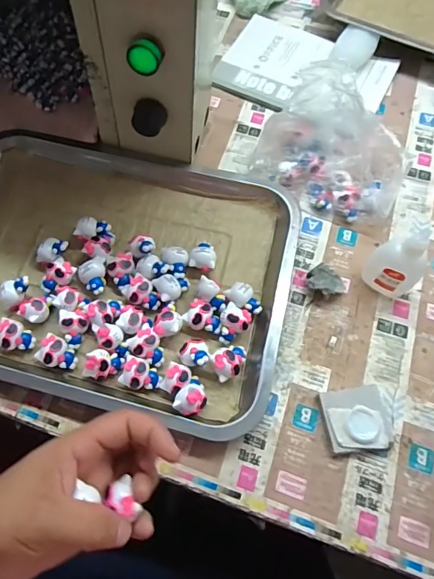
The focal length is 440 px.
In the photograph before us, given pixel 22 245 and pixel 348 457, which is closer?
pixel 348 457

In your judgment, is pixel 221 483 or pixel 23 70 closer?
pixel 221 483

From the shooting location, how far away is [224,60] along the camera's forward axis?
0.547m

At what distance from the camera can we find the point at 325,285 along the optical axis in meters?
0.414

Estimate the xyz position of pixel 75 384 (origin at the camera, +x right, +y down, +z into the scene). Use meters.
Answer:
(-0.122, 0.081, 0.367)

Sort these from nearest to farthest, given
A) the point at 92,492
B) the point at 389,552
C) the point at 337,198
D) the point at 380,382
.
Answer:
the point at 92,492 < the point at 389,552 < the point at 380,382 < the point at 337,198

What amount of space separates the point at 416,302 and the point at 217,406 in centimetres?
21.4

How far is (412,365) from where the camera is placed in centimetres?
40.9

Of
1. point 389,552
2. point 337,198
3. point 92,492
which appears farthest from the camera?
point 337,198

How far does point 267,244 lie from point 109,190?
0.173m

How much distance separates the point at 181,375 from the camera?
0.361m

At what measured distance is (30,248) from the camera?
425mm

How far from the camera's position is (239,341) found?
397mm

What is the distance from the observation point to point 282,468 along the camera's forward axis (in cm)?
36.1

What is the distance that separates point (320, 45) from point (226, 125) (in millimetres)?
174

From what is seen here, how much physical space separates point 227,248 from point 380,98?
275 millimetres

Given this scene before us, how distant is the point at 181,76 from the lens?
14.35 inches

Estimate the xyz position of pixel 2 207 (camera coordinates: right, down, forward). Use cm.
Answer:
(-22.4, -8.6, 43.6)

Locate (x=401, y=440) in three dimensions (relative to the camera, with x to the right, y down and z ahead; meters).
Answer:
(0.150, 0.124, 0.380)

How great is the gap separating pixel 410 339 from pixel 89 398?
11.42 inches

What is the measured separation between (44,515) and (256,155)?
14.63 inches

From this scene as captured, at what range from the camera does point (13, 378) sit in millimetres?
364

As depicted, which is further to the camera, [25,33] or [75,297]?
[25,33]
